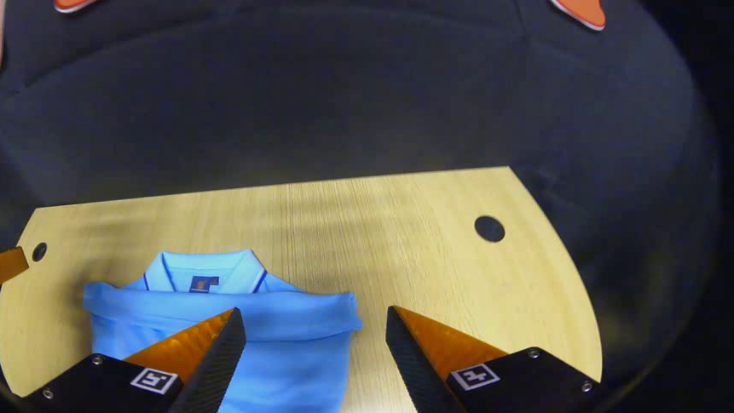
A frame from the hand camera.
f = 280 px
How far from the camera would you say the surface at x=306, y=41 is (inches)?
Approx. 8.1 in.

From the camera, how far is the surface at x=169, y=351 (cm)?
Approx. 7.7 cm.

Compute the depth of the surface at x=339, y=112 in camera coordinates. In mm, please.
Approx. 309 mm.

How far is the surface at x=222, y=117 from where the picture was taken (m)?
Approx. 0.270 m.

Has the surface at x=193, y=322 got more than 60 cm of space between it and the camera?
No.

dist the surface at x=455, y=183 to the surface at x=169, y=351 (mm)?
Approx. 470 mm.

